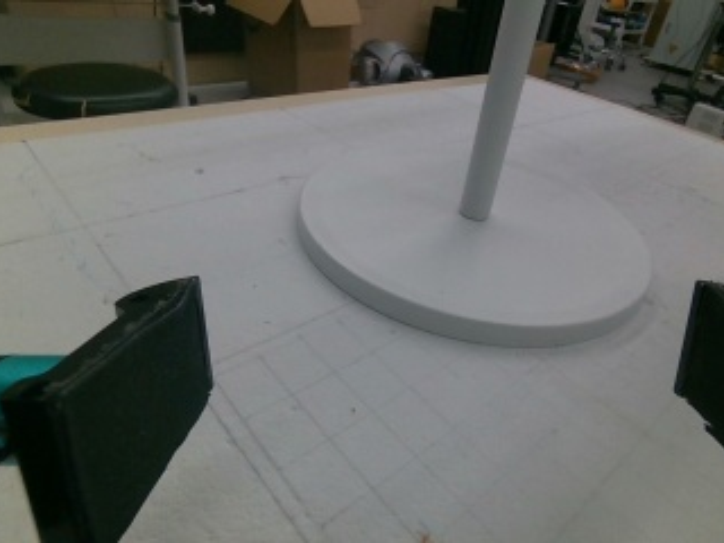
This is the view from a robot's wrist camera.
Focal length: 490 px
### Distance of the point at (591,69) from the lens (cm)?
327.4 cm

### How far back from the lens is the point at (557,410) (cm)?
19.3 cm

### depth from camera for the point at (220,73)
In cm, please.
248.6 cm

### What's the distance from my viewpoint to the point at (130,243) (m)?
0.266 m

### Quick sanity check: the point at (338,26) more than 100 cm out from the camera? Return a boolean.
True

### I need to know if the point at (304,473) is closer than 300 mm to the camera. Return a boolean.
True

